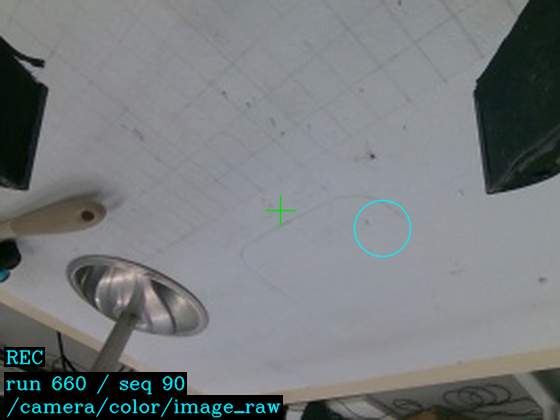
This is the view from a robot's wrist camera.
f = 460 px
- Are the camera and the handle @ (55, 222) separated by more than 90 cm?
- No
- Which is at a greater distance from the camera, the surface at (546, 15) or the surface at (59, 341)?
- The surface at (59, 341)
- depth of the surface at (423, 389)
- 198.6 cm
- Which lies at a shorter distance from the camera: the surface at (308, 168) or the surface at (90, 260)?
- The surface at (308, 168)
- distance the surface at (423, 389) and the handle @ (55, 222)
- 197.2 cm
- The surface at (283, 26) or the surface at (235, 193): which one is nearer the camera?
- The surface at (283, 26)
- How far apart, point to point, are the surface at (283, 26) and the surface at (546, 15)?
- 16.3 cm
